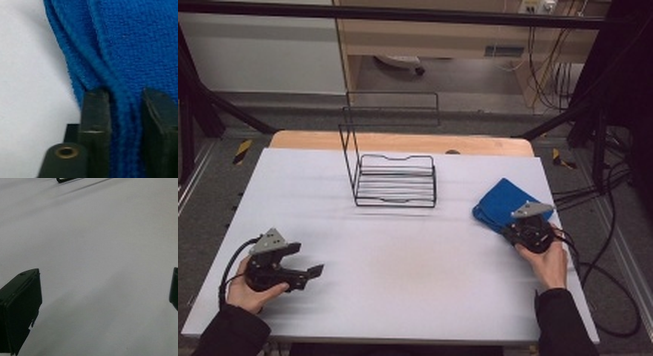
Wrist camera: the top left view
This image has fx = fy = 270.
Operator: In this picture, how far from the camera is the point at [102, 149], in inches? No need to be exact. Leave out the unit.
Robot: 3
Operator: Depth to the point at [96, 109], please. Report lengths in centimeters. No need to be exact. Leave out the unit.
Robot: 8
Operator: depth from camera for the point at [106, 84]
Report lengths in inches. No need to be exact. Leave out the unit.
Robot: 4
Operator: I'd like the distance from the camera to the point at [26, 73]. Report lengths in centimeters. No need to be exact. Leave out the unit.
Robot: 12
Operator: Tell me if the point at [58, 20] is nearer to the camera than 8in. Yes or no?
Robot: Yes
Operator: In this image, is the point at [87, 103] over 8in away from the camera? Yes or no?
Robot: No
